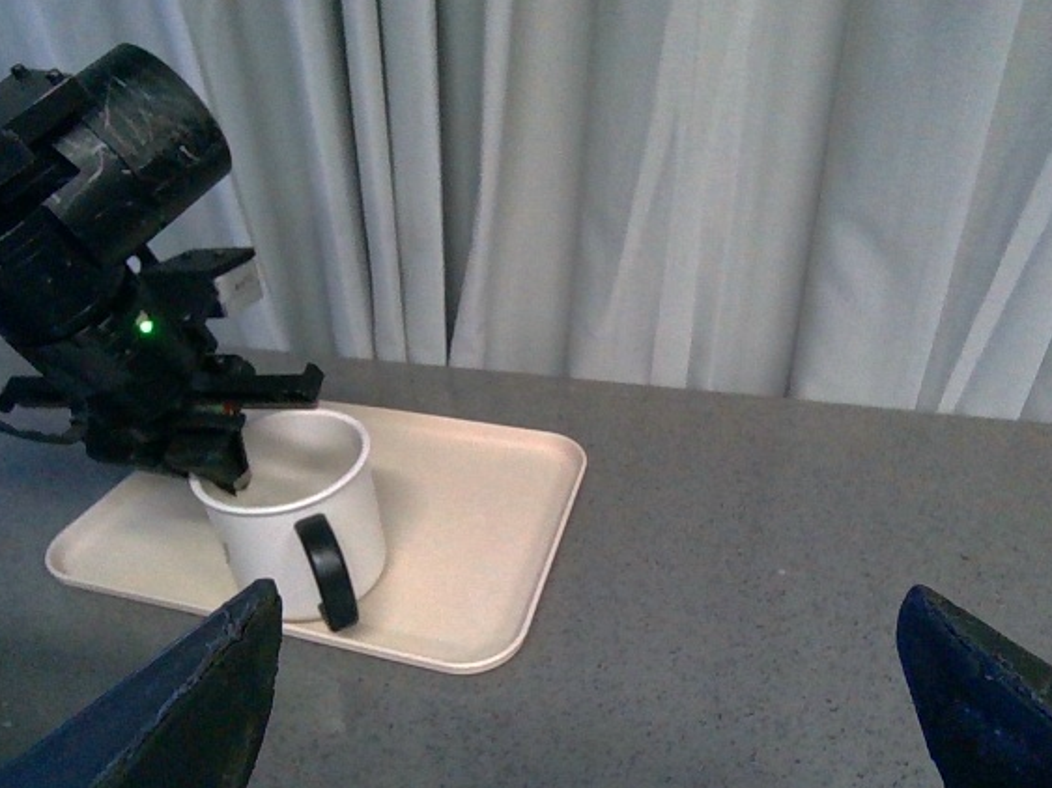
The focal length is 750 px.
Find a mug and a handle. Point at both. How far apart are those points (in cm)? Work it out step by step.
Mug: pixel (301, 527), depth ~ 37.7 cm
Handle: pixel (339, 607), depth ~ 38.2 cm
Offset in the image plane ~ 4.6 cm
Depth offset = 38.2 - 37.7 = 0.5 cm
Distance = sqrt(offset in the image plane**2 + depth offset**2) = sqrt(4.6**2 + 0.5**2) = 4.6 cm
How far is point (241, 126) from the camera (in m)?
0.616
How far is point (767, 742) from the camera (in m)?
0.354
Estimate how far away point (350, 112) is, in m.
0.585
